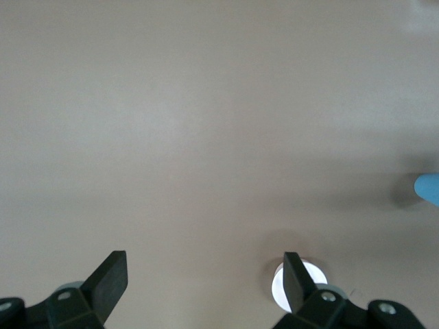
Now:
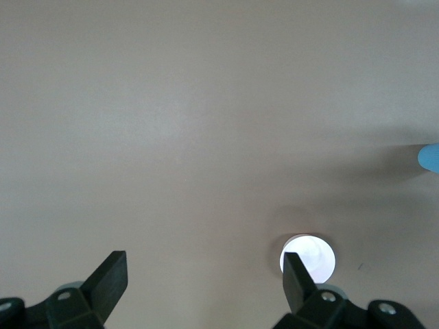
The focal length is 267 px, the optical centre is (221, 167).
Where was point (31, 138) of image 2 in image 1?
[21, 149]
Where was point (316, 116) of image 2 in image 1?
[315, 141]
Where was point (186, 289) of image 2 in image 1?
[176, 309]
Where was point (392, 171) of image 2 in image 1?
[389, 198]
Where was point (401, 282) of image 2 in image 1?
hidden
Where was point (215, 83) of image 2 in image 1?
[214, 102]
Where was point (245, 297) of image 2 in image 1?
[236, 318]
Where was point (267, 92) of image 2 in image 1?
[267, 113]
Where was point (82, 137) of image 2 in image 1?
[74, 150]
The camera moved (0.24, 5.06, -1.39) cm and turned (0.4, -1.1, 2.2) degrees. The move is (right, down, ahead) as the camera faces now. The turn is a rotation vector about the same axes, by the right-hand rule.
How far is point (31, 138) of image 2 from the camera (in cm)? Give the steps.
In image 1: (21, 149)
Lens distortion: small
With the camera's turn undone = (21, 149) rotated by (-0.4, 1.1, -2.2) degrees = (28, 159)
Shift in y = 159 - 138 = 21 px
Pixels from centre = 159 - 167 = -8 px
Depth = (focal length * move down - pixels from centre * move ahead) / shift = (267 * 5.06 - (-8) * (-1.39)) / 21 = (1351.02 - 11.12) / 21 = 1339.9 / 21 = 63.8 cm
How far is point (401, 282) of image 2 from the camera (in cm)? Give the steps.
In image 1: hidden, so can't triangulate
Estimated depth: about 61.5 cm
